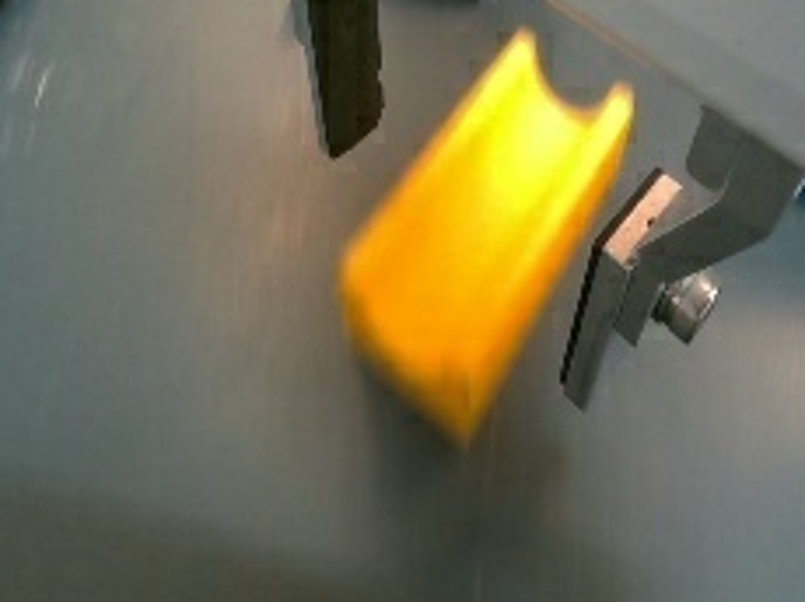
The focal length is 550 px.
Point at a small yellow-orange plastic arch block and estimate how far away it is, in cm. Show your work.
Location: (446, 285)
Endpoints: (399, 186), (559, 274)
Size in pixels = sqrt((559 - 399)^2 + (274 - 186)^2) = 183 px
True size: about 5.3 cm
Distance = focal length * true size / size in pixels = 550 * 5.3 / 183 = 15.9 cm
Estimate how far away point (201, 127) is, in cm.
22.4
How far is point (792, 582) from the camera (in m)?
0.147
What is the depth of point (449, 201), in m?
0.175
